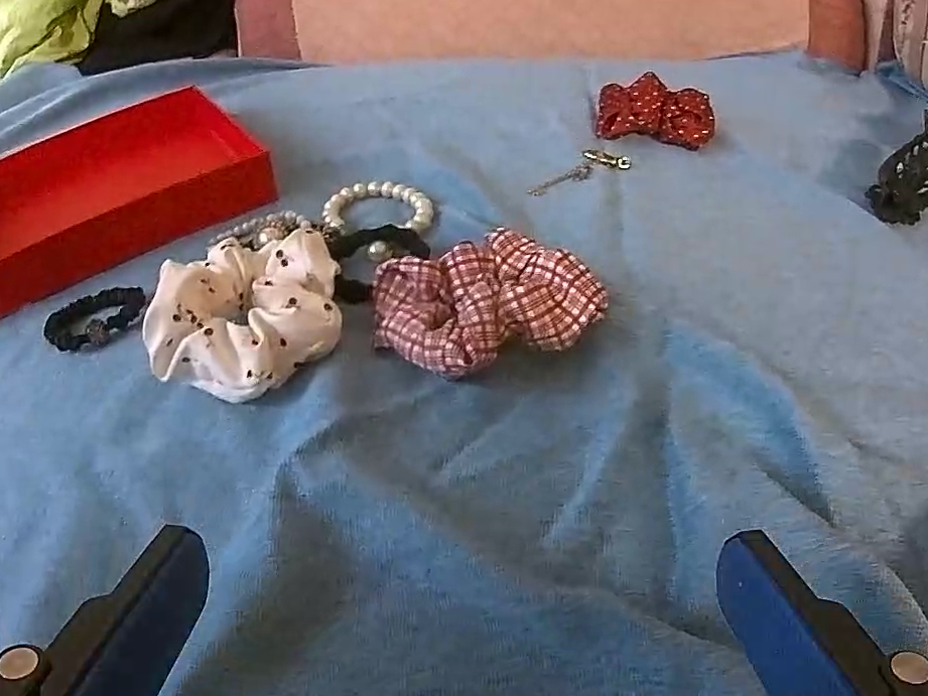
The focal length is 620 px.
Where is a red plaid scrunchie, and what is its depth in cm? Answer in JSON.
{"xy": [447, 315], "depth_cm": 24.4}
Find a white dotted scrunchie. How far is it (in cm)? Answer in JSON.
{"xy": [279, 283], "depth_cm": 24.6}
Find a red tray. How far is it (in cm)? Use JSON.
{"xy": [122, 183], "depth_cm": 42.5}
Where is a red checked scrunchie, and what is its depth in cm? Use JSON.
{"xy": [643, 106], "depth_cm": 39.9}
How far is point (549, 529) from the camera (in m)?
0.190
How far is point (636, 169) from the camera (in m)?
0.384
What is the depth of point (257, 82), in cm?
61.1
